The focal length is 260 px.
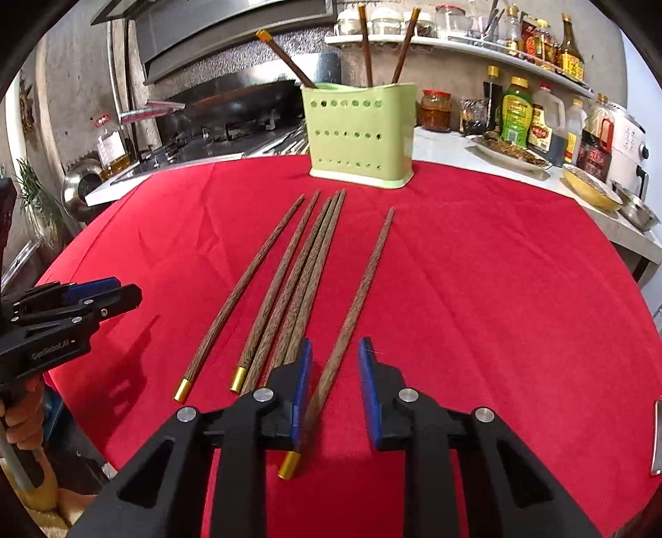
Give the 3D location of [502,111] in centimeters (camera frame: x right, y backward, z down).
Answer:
(50.7, -51.1, -51.6)

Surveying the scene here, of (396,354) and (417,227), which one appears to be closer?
(396,354)

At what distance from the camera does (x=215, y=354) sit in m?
0.15

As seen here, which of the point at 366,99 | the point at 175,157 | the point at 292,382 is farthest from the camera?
the point at 175,157

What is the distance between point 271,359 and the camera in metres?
0.15

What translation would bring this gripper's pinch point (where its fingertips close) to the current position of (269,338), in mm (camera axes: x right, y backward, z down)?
(-41, -24, -2)

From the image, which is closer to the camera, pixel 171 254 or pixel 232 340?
pixel 232 340

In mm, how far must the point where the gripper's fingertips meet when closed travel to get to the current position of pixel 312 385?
25

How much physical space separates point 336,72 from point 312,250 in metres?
0.76

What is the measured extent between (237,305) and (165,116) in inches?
50.10

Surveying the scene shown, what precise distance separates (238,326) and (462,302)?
160mm

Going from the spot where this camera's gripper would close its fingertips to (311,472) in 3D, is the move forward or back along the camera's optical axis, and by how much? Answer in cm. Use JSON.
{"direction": "back", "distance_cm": 3.0}

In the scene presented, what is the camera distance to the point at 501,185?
31.4cm

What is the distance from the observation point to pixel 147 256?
9.49 inches

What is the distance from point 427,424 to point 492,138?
0.66 metres

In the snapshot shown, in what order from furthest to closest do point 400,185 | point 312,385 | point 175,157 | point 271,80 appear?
1. point 271,80
2. point 175,157
3. point 400,185
4. point 312,385

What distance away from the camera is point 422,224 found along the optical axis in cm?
23.9

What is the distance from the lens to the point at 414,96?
0.798ft

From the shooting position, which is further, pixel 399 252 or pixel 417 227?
pixel 417 227

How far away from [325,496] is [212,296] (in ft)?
0.54

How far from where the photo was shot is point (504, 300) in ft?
0.54

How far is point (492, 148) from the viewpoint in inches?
16.15

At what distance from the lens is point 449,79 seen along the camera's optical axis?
1.738 ft

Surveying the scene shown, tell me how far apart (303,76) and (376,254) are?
0.800 feet

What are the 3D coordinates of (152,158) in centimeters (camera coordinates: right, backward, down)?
(-69.0, -69.7, -47.3)

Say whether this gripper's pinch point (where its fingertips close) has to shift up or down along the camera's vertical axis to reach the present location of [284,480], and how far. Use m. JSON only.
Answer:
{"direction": "down", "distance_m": 0.061}

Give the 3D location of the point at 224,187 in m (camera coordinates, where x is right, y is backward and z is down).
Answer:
(-0.172, -0.354, -0.150)
